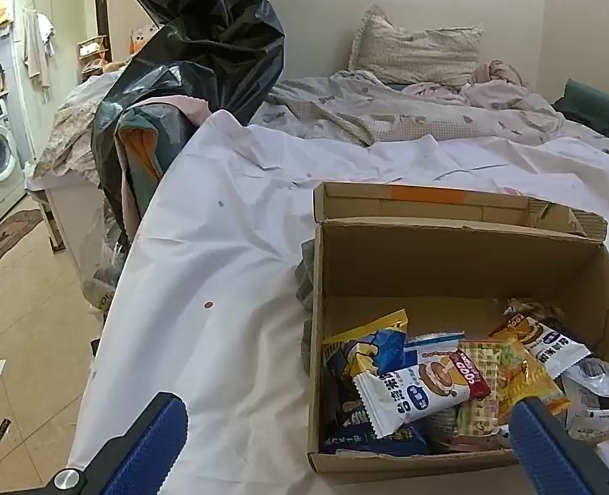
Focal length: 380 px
Tell me which of the spot at pixel x=407, y=4 and the spot at pixel x=475, y=167 is more distant from the lens.
[a] the spot at pixel x=475, y=167
[b] the spot at pixel x=407, y=4
Answer:
[b]
How far is it from the spot at pixel x=357, y=343 over to the spot at pixel x=475, y=167?
[a] 26 in
[b] 55 in
[c] 12 in
[d] 117 in
Answer:
[a]
Is the gap between the camera and the spot at pixel x=357, y=343 smaller than 20 in?
[a] No
[b] Yes
Answer:
[b]
which is deeper the spot at pixel x=449, y=18 or the spot at pixel x=202, y=18
[a] the spot at pixel x=449, y=18
[b] the spot at pixel x=202, y=18
Answer:
[a]
distance camera the spot at pixel x=465, y=395
[a] 19 in
[b] 27 in
[c] 13 in
[d] 9 in
Answer:
[d]
Please give distance of the spot at pixel x=449, y=18 from the spot at pixel x=202, y=18.
[a] 47 in
[b] 6 in
[c] 24 in
[d] 12 in
Answer:
[a]
Please give distance of the spot at pixel x=465, y=395 from the spot at pixel x=407, y=4.
[a] 103 in
[b] 69 in
Answer:
[b]
please estimate depth for the spot at pixel x=518, y=107
[a] 20 in
[b] 91 in
[c] 42 in
[d] 195 in
Answer:
[c]
